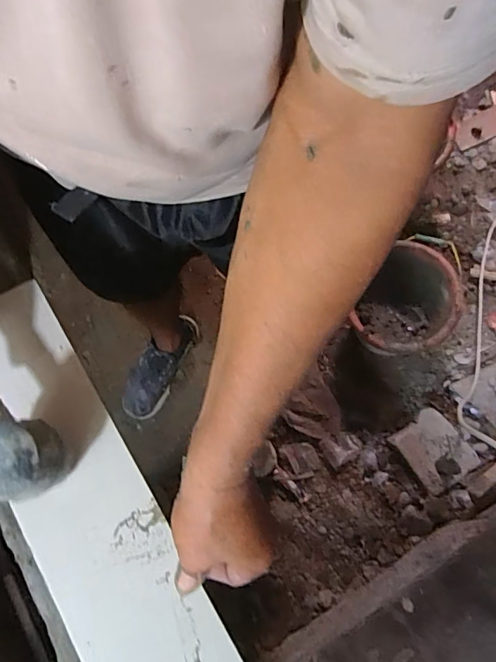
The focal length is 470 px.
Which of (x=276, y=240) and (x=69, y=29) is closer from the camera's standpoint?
(x=69, y=29)

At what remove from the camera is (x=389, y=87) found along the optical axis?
0.664ft

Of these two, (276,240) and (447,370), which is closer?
(276,240)

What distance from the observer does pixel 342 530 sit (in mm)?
1125

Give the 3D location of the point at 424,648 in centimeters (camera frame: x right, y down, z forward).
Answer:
(25.8, 46.3, 66.2)

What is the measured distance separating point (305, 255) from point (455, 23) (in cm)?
12.2

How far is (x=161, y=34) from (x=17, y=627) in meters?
1.340

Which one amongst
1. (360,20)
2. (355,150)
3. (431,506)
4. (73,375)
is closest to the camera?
(360,20)

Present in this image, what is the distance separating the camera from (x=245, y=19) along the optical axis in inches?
7.24

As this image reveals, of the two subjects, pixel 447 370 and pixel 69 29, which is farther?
pixel 447 370

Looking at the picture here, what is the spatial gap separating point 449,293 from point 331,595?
2.530ft

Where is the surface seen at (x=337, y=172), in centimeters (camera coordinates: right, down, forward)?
(4.7, -8.2, 24.5)

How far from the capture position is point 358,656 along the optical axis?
74.5cm

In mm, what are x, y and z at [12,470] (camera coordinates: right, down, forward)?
(-159, 95, 322)

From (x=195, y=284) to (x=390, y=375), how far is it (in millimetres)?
589

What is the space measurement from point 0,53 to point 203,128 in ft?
0.322

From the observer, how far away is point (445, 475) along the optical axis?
111.2 cm

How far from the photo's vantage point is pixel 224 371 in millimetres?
318

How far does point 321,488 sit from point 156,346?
54.5 cm

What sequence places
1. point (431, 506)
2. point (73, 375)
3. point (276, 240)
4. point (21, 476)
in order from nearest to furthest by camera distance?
point (276, 240) < point (21, 476) < point (73, 375) < point (431, 506)

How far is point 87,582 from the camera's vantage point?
0.387 metres

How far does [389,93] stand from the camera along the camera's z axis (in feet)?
0.677

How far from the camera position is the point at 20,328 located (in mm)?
452
